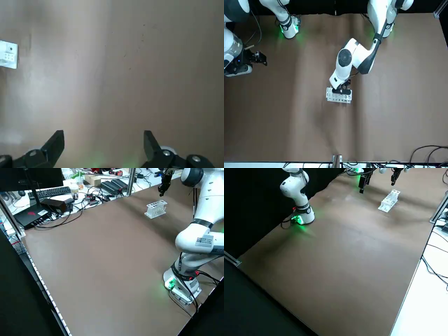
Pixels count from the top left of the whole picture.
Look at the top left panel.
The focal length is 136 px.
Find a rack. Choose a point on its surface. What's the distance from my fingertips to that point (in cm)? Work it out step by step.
Where the fingertips would meet: pixel (104, 132), depth: about 15.6 cm
Rack: pixel (8, 54), depth: about 53.3 cm
Ahead = object depth - fingertip depth = 53.3 - 15.6 = 37.7 cm
Right of the fingertips: about -40.2 cm
Down from the fingertips: about -17.6 cm
Distance = sqrt(ahead^2 + right^2 + down^2) = sqrt(37.7^2 + (-40.2)^2 + (-17.6)^2) = 57.9 cm
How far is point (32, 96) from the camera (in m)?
0.584
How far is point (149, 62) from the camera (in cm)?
54.1
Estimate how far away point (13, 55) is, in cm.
53.6
